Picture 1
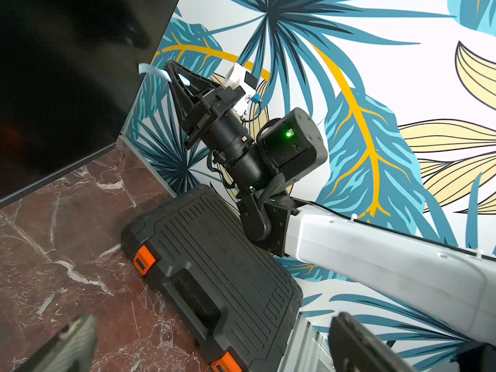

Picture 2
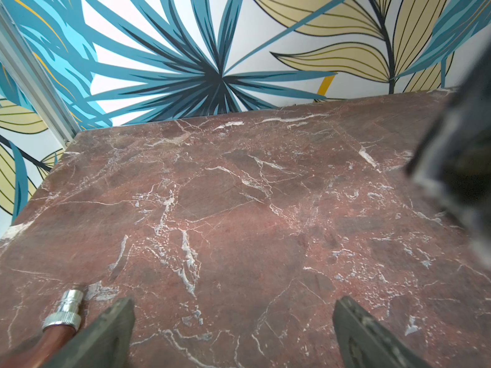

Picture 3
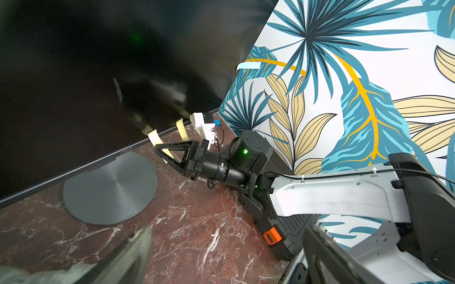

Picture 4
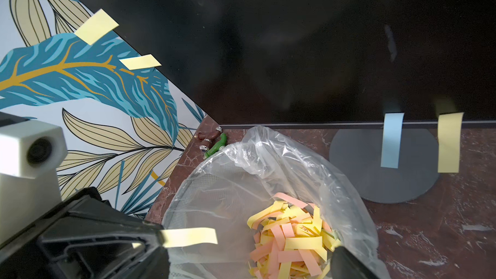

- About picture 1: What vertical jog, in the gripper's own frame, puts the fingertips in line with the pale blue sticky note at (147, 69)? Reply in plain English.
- Relative to where the jaws point in the wrist view, the pale blue sticky note at (147, 69) is 6.7 centimetres up.
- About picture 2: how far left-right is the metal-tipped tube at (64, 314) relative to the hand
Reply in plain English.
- The left/right displacement of the metal-tipped tube at (64, 314) relative to the tool tip is 13.5 centimetres to the left.
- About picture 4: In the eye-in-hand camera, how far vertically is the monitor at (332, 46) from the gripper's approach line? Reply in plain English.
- The up/down offset of the monitor at (332, 46) from the tool axis, in the gripper's frame, is 9.2 centimetres up.
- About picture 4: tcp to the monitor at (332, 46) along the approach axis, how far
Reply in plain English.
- The approach-axis offset between the TCP and the monitor at (332, 46) is 13.7 centimetres.
